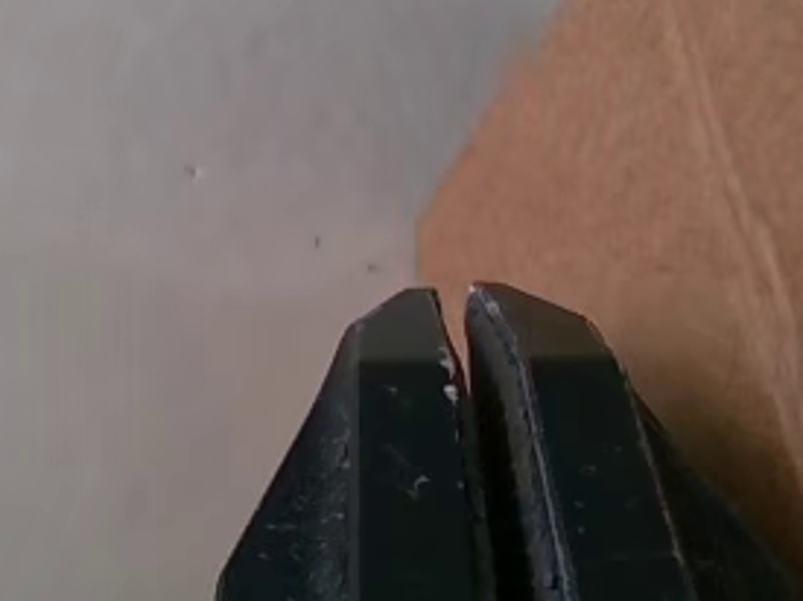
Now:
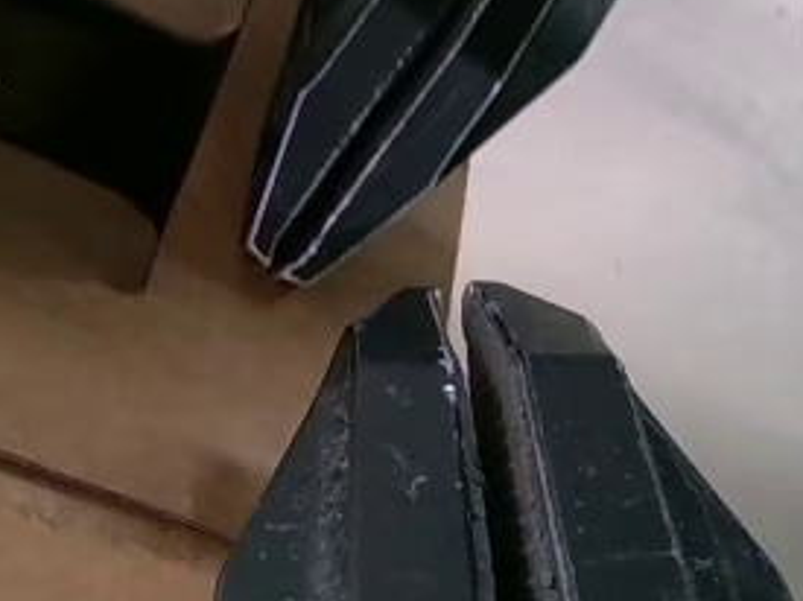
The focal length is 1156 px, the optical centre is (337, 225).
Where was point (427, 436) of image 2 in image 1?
on the gripper
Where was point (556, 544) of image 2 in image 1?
on the gripper
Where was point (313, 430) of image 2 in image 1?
on the gripper
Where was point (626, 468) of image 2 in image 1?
on the gripper
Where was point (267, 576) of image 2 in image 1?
on the gripper
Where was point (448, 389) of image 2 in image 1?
on the gripper
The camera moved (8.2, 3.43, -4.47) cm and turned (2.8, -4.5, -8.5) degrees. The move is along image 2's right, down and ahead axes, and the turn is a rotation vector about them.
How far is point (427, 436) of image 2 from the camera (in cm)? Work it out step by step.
Match in image 1: it moves with the camera, so can't triangulate
Depth by eye ≈ 7.0 cm
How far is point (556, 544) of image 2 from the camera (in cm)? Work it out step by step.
Match in image 1: it moves with the camera, so can't triangulate
Depth by eye ≈ 6.3 cm
